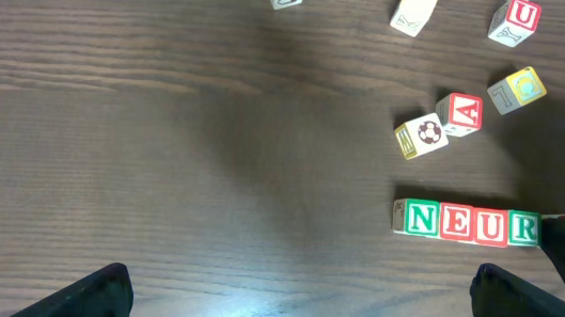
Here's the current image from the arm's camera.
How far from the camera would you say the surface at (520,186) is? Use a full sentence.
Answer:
The surface at (520,186) appears at a camera distance of 12.6 inches.
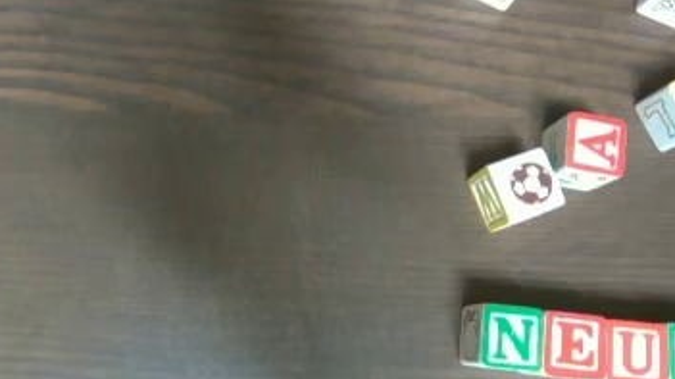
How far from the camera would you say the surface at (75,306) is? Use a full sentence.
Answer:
The surface at (75,306) appears at a camera distance of 11.6 inches.
